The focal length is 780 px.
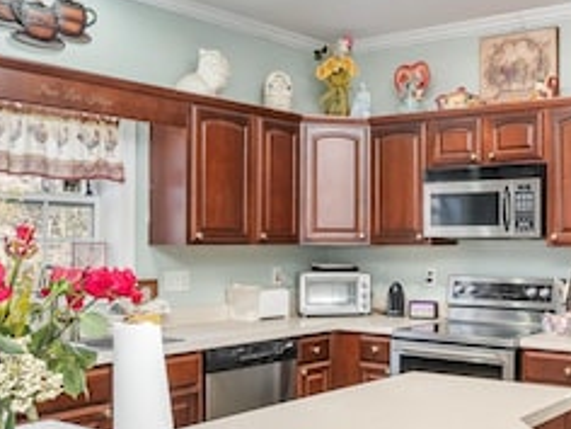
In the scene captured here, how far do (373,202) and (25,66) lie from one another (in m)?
1.98

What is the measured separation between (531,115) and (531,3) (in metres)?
0.64

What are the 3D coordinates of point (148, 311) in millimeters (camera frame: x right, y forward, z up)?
(-268, 1734, -205)

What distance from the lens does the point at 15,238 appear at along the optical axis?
4.88 feet

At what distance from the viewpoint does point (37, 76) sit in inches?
149

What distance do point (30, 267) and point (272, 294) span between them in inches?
125

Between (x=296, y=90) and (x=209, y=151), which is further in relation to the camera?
(x=296, y=90)

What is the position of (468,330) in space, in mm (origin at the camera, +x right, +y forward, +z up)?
(1023, 4245, -650)

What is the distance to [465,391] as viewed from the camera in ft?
7.70

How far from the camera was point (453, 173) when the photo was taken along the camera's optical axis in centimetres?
434

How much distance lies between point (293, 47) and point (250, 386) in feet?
7.32

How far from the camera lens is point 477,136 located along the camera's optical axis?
168 inches

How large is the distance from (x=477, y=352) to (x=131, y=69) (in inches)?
90.5

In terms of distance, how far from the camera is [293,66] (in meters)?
5.16

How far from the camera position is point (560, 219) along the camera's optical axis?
12.7ft

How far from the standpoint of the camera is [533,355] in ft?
11.9

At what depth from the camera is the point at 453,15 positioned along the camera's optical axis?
4508 millimetres

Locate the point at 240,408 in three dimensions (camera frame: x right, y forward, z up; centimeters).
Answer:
(-20, 402, -97)

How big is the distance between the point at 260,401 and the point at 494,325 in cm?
136
